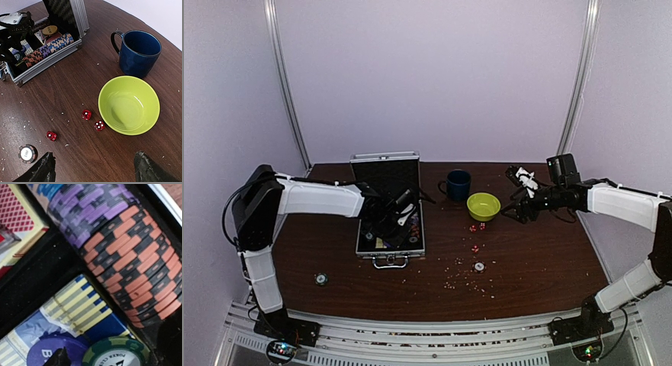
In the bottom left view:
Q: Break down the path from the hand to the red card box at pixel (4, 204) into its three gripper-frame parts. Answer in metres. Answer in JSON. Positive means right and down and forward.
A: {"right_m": -0.060, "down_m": -0.076, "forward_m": 0.038}
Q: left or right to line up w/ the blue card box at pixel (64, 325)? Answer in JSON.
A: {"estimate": "left"}
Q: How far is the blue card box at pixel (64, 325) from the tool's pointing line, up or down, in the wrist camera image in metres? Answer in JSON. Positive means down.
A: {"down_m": -0.013}
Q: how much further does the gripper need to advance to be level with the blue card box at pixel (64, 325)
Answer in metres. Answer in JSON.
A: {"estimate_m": 0.012}
